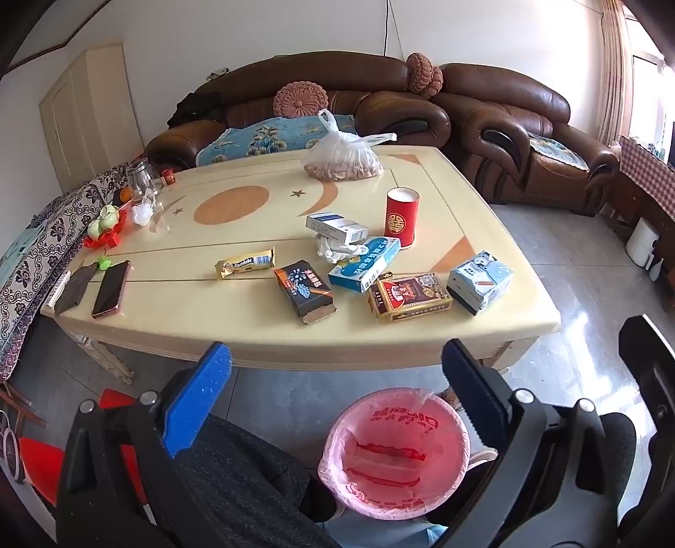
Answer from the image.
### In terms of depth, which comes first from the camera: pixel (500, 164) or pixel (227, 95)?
pixel (500, 164)

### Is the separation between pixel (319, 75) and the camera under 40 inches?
no

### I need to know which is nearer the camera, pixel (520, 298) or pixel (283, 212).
pixel (520, 298)

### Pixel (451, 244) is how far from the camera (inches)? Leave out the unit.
17.1

